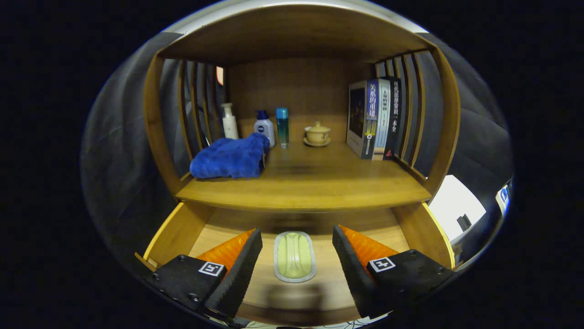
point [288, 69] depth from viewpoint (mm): 361
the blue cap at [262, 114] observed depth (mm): 388
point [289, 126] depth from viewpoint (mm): 470
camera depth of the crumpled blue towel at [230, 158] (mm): 259
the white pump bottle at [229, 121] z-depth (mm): 388
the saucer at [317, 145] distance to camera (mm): 423
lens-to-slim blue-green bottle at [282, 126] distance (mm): 405
